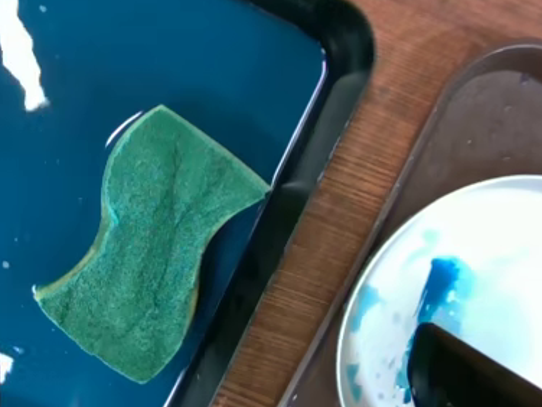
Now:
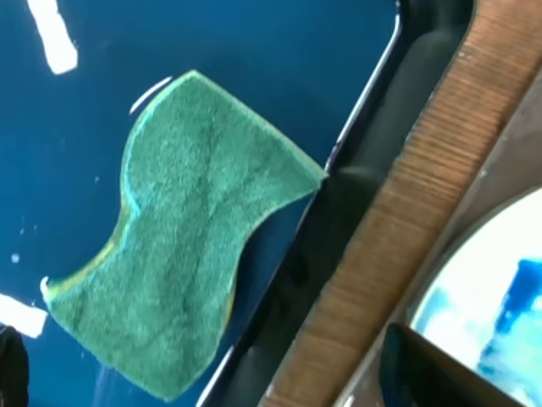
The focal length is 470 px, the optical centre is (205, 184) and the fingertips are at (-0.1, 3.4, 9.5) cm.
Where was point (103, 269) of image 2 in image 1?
[86, 270]
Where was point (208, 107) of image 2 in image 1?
[173, 133]
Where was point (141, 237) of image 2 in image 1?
[119, 241]
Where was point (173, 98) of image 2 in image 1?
[145, 127]
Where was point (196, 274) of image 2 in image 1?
[165, 273]
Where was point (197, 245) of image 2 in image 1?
[165, 248]
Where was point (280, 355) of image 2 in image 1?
[236, 340]
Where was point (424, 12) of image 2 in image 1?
[342, 59]
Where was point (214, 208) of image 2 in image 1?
[179, 217]
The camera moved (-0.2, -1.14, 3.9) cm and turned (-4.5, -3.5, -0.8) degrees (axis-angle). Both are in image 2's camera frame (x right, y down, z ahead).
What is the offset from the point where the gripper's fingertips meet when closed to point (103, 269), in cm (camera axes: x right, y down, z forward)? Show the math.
Match in image 1: (86, 270)
Lens distortion: small
Corrected for the turn = (86, 270) rotated by (4.5, 3.5, 0.8) degrees = (116, 230)
Disparity in y = 230 - 269 = -39 px
Pixels from centre = 230 - 184 = 46 px
Depth = (focal length · move down - pixels from centre · move ahead) / disparity = (470 · (-1.14) - 46 · 3.9) / (-39) = (-535.8 - 179.4) / (-39) = -715.2 / (-39) = 18.3 cm
Right of the camera = (x - centre x) · depth / focal length = (103 - 205) · 18.3 / 470 = -4.0 cm
Down from the camera = (y - centre y) · depth / focal length = (269 - 184) · 18.3 / 470 = 3.3 cm
From the fingertips = (right, down, depth) - fingertips = (-4.0, 3.3, 18.3) - (-0.1, 3.4, 9.5) = (-3.9, -0.1, 8.8) cm
Would closing now pinch that exact spot? no
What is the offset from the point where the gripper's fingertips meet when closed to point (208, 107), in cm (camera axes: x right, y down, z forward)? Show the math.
Match in image 1: (173, 133)
Lens distortion: small
Corrected for the turn = (173, 133) rotated by (4.5, 3.5, 0.8) degrees = (203, 95)
Disparity in y = 95 - 107 = -12 px
Pixels from centre = 95 - 184 = -89 px
Depth = (focal length · move down - pixels from centre · move ahead) / disparity = (470 · (-1.14) - (-89) · 3.9) / (-12) = (-535.8 - (-347.1)) / (-12) = -188.7 / (-12) = 15.7 cm
Right of the camera = (x - centre x) · depth / focal length = (208 - 205) · 15.7 / 470 = 0.1 cm
Down from the camera = (y - centre y) · depth / focal length = (107 - 184) · 15.7 / 470 = -2.6 cm
From the fingertips = (right, down, depth) - fingertips = (0.1, -2.6, 15.7) - (-0.1, 3.4, 9.5) = (0.2, -6.0, 6.2) cm
Would closing now pinch that exact spot? no
